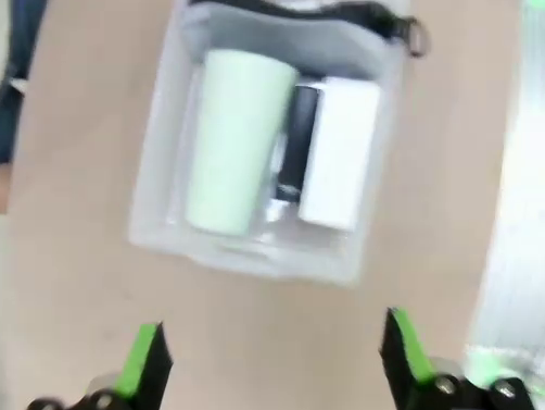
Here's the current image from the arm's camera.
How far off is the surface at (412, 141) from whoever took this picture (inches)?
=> Estimated at 16.1 inches.
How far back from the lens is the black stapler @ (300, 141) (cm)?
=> The black stapler @ (300, 141) sits about 35.8 centimetres away.
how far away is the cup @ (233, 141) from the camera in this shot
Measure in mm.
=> That's 346 millimetres.
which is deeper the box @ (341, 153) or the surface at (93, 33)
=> I think the surface at (93, 33).
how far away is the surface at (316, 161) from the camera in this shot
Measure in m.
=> Around 0.343 metres.
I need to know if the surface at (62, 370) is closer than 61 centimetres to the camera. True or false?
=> true
